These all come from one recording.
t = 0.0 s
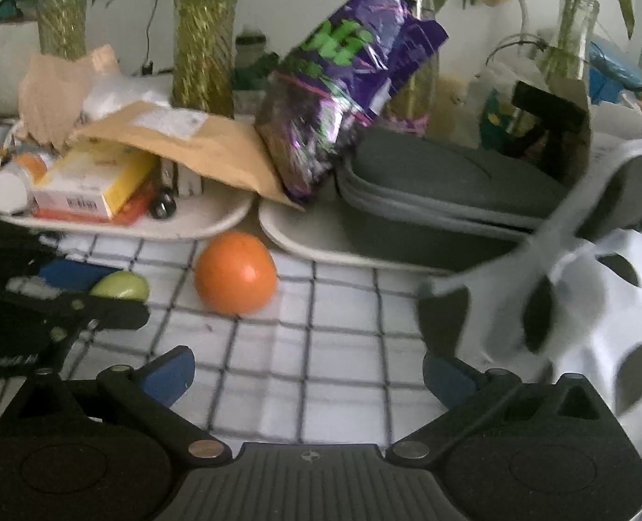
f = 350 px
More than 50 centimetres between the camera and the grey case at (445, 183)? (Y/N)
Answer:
N
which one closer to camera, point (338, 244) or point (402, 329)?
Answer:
point (402, 329)
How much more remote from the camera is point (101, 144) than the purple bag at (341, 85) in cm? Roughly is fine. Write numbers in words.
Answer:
five centimetres
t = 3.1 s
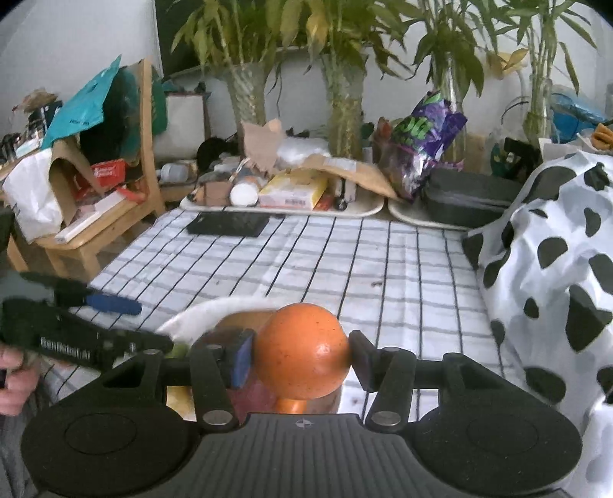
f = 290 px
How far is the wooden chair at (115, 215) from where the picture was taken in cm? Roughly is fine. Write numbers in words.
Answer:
seventy-four centimetres
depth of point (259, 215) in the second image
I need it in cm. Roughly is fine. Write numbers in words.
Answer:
fifty-one centimetres
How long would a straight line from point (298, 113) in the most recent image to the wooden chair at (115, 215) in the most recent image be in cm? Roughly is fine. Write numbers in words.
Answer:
seventy-eight centimetres
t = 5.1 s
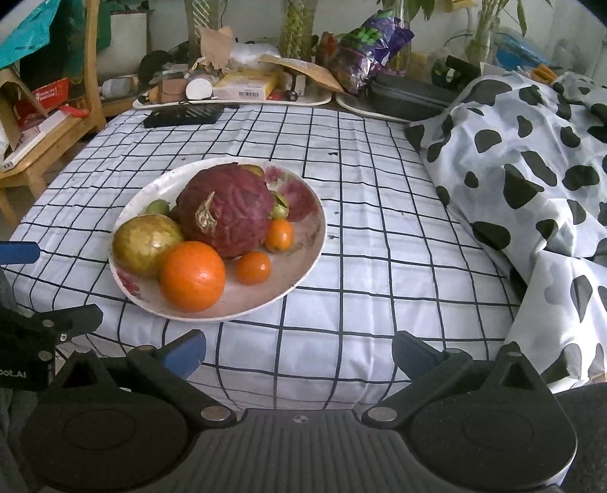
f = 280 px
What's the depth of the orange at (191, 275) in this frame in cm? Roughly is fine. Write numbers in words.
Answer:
eighteen centimetres
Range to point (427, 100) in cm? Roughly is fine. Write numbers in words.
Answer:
forty centimetres
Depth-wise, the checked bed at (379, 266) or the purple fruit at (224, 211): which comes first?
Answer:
the purple fruit
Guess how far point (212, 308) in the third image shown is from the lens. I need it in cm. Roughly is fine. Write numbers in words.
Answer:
twenty centimetres
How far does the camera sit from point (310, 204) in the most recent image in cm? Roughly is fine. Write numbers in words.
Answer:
twenty-seven centimetres
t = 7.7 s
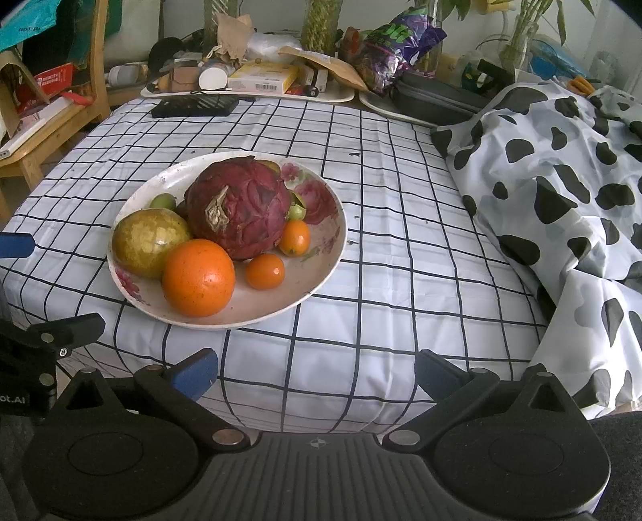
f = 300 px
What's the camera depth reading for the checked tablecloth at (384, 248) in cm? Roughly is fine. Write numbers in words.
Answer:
twenty-seven centimetres
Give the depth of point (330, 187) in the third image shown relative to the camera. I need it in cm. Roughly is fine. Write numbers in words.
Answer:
thirty-three centimetres
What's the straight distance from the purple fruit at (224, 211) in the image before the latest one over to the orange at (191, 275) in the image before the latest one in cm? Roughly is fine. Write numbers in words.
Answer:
five centimetres
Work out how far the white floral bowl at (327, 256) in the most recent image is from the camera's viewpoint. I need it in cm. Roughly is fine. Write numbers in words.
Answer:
twenty-three centimetres
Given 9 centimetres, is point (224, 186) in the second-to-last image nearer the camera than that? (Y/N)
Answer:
N
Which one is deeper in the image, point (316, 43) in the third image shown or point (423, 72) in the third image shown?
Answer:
point (316, 43) in the third image shown
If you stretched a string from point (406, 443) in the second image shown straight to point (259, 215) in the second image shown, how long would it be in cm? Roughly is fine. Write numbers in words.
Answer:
forty-nine centimetres
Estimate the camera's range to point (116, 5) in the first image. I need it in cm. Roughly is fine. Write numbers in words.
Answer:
sixty-five centimetres
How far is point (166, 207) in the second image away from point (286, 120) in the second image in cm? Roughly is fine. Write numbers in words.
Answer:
fifty-nine centimetres
